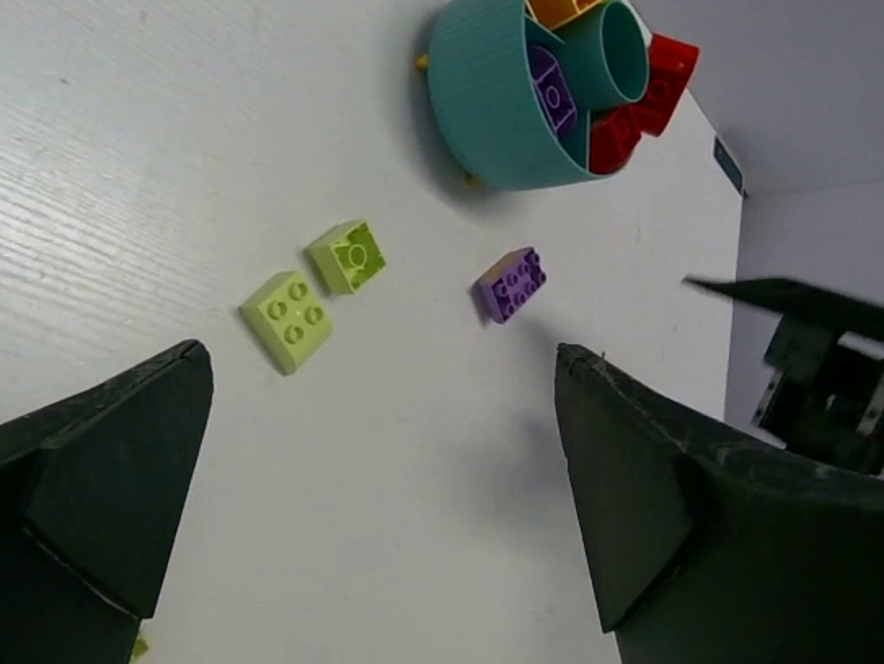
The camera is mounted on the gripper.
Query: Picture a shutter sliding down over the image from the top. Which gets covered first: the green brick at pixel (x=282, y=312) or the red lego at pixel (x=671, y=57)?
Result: the red lego
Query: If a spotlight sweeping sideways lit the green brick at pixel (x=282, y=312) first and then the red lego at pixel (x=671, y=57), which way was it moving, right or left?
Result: right
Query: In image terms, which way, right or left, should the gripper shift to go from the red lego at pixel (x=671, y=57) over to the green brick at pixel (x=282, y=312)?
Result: left
